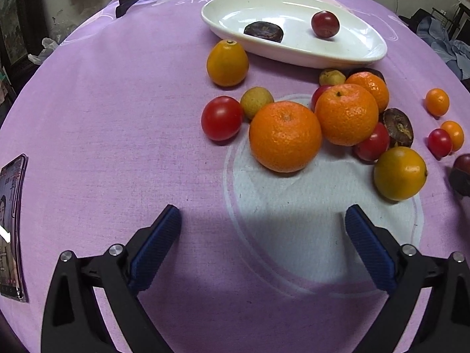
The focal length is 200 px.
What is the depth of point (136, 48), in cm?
20.9
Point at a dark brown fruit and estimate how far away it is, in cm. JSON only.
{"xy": [269, 31], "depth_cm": 19.0}
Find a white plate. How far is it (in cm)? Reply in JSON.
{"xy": [227, 15], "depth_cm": 25.5}
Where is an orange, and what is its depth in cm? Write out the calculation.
Position in the image: (284, 130)
Endpoints: (249, 136), (321, 136)
Apparent size = 321 - 249 = 72 px
Physical size ≈ 4.3 cm
Depth = focal length · physical size / apparent size = 200 · 4.3 / 72 = 11.9 cm
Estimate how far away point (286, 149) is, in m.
0.11
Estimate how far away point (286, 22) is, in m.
0.27
